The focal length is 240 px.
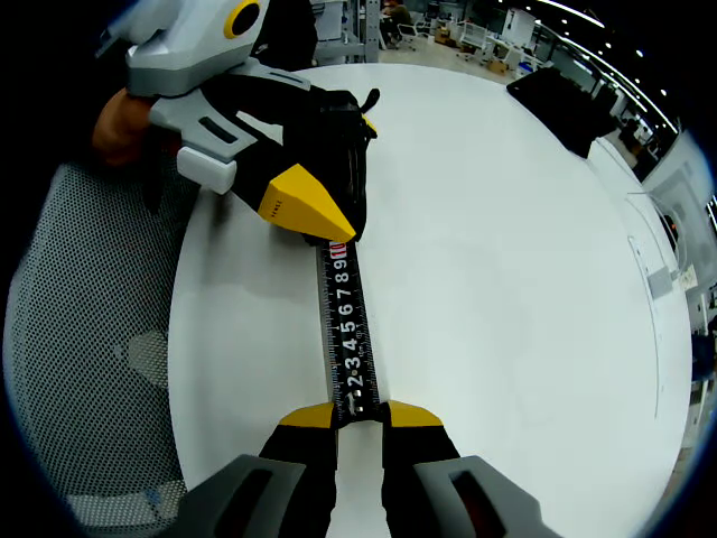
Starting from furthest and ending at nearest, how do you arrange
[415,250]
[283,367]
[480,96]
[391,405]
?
[480,96] → [415,250] → [283,367] → [391,405]

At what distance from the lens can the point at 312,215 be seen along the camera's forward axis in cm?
11.0

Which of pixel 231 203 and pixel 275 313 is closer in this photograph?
pixel 275 313

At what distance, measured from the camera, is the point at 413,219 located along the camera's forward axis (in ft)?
0.54

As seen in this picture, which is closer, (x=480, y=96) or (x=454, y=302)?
(x=454, y=302)

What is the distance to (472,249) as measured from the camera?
6.24 inches

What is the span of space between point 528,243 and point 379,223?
12.8 centimetres

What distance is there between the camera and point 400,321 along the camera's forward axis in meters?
0.14

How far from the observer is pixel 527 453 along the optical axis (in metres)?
0.11

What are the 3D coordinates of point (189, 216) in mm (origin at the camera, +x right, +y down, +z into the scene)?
(-159, -63, 172)

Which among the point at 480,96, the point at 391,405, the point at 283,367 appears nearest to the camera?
the point at 391,405

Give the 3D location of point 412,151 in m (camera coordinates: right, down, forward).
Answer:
(0.048, -0.123, 0.192)

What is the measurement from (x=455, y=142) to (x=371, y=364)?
22.8 centimetres

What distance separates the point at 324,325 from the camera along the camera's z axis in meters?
0.14

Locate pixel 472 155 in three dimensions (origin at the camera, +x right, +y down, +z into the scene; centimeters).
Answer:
(11.3, -13.2, 19.6)

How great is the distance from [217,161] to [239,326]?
0.10 metres

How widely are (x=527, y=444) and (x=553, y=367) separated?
0.06 metres

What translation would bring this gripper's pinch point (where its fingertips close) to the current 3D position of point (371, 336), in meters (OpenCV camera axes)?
(0.002, -0.031, 0.012)

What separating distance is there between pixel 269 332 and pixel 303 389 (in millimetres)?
40

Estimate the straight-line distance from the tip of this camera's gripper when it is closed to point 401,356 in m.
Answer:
0.03

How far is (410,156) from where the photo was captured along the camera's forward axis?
0.624ft

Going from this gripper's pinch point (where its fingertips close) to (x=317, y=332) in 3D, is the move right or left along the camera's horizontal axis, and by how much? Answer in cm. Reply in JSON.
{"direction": "left", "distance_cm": 3.0}

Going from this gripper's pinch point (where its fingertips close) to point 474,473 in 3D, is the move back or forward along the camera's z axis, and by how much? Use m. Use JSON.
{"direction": "back", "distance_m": 0.082}

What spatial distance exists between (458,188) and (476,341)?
4.93 inches

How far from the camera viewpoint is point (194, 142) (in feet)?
0.24

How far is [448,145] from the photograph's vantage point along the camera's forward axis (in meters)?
0.20

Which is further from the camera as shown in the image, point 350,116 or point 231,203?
point 231,203
